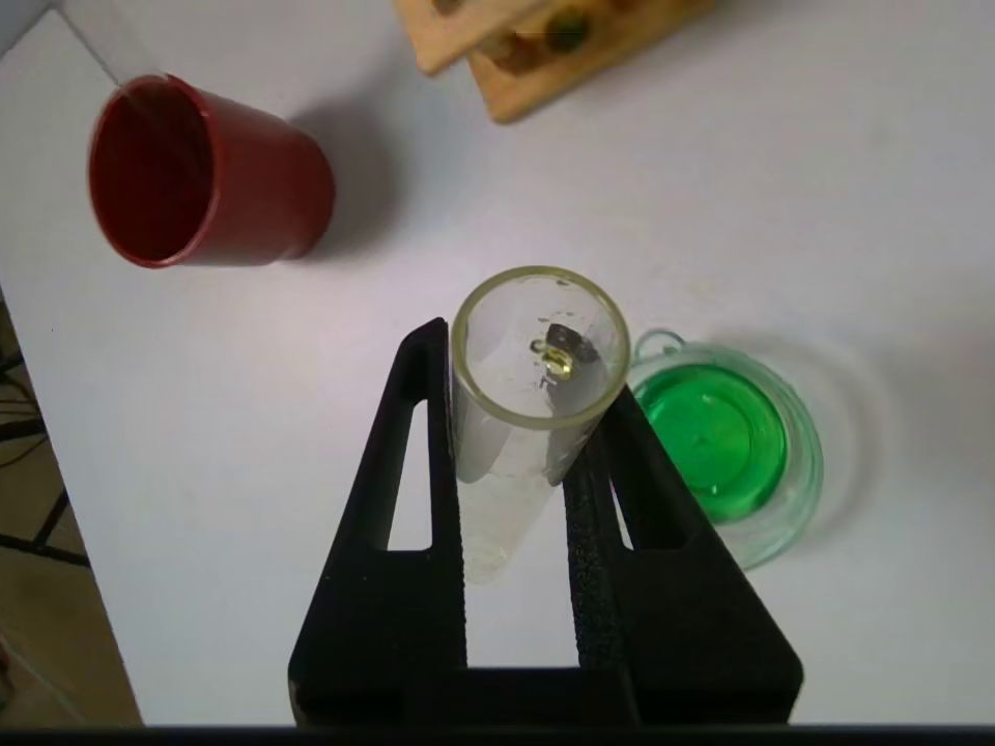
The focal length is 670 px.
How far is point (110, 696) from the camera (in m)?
1.715
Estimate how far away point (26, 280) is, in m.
0.477
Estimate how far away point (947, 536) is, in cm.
25.0
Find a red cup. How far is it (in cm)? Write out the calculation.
Pixel: (235, 216)
Edges: (89, 172), (331, 172)
Apparent size = 331 - 89 = 242 px
Actual size ≈ 11.2 cm
Distance from the camera = focal length · actual size / apparent size = 670 · 11.2 / 242 = 31.0 cm
